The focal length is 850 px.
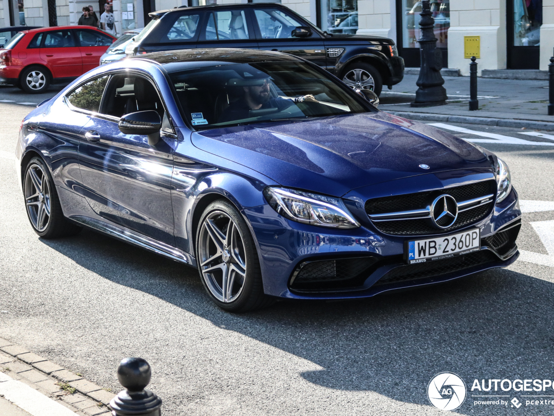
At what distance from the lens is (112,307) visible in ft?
17.6

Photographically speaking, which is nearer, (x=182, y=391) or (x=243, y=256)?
(x=182, y=391)

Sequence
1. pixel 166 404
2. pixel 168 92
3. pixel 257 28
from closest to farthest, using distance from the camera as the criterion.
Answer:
pixel 166 404 < pixel 168 92 < pixel 257 28

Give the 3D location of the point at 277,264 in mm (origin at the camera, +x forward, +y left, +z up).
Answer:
(4657, 0, -308)

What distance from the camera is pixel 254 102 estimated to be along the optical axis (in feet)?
19.1

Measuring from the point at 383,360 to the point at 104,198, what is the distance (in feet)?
8.87

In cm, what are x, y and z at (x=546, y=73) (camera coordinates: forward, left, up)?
(1799, -567, 281)

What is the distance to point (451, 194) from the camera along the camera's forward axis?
480cm

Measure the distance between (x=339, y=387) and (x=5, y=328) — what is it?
7.10ft

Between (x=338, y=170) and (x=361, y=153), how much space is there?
287 mm

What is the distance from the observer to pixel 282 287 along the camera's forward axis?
4696 millimetres

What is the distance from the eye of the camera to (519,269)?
225 inches

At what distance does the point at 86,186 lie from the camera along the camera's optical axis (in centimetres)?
633

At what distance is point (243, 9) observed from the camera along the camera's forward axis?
15478 mm

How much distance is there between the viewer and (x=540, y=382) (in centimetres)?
390

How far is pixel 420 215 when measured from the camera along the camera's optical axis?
4666 mm

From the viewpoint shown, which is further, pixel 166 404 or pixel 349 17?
pixel 349 17

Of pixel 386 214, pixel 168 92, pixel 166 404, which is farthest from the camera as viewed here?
pixel 168 92

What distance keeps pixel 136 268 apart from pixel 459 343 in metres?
2.66

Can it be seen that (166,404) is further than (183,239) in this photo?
No

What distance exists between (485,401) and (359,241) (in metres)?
1.14

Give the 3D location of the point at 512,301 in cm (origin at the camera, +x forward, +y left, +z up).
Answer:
(505, -139, -55)

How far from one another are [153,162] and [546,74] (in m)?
14.4
